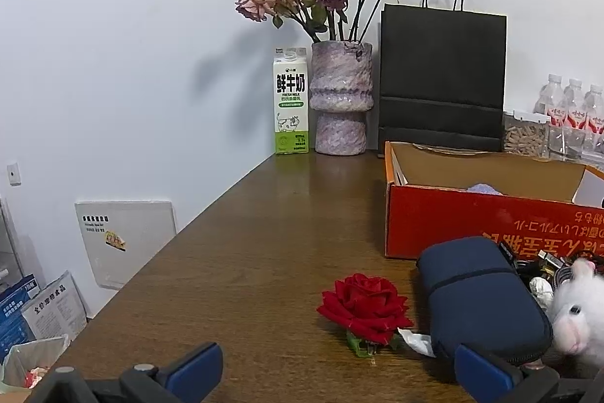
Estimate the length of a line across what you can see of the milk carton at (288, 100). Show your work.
Real span ≈ 7.1 cm
Opposite edges: (274, 100), (308, 100)
Apparent span = 308 - 274 = 34 px
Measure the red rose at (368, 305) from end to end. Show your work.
Real span ≈ 5.4 cm
Opposite edges: (335, 284), (402, 327)
Apparent span = √((402 - 335)² + (327 - 284)²) = 80 px
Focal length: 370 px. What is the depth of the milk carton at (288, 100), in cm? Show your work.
Distance = focal length × real span / apparent span = 370 × 7.1 / 34 = 77.3 cm
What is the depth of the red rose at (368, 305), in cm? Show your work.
Distance = focal length × real span / apparent span = 370 × 5.4 / 80 = 25.0 cm
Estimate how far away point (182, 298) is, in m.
0.292
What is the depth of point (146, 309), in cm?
27.6
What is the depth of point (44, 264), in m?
1.189
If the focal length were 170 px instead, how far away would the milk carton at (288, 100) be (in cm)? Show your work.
Distance = focal length × real span / apparent span = 170 × 7.1 / 34 = 35.5 cm
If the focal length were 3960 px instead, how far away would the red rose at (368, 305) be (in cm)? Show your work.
Distance = focal length × real span / apparent span = 3960 × 5.4 / 80 = 267.3 cm
